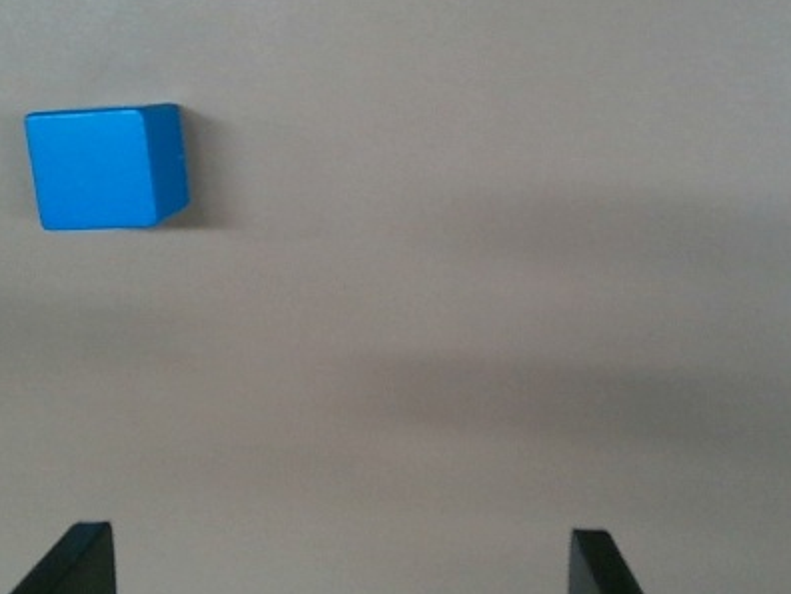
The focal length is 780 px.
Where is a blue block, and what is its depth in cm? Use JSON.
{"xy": [108, 167], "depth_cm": 31.0}
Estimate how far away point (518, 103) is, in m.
0.35
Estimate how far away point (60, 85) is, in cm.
35.3
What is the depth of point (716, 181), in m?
0.36
